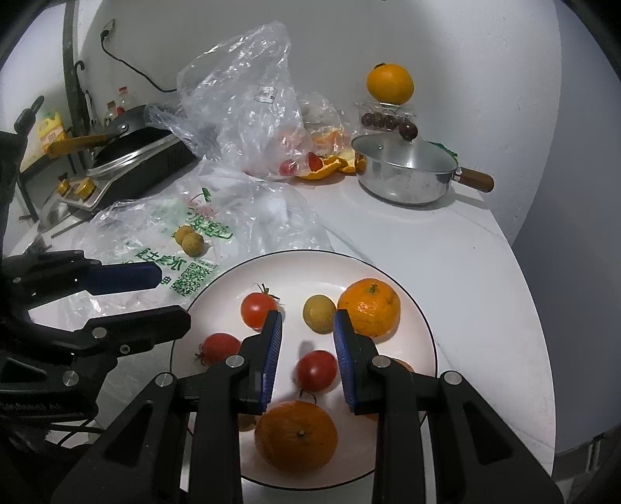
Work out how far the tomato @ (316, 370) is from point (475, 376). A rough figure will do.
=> Roughly 134 mm in a straight line.
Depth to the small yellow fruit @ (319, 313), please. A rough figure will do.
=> Approximately 161 mm.
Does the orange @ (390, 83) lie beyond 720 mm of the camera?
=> nope
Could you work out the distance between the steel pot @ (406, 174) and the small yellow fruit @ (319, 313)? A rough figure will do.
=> Estimated: 215 mm.
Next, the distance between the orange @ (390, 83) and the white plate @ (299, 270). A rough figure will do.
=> Best guess: 398 mm.
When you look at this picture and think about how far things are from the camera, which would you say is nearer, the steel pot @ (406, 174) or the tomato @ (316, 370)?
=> The nearer one is the tomato.
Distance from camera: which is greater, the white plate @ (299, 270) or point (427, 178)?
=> Looks like point (427, 178).
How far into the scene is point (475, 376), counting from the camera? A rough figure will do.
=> Roughly 138 mm.
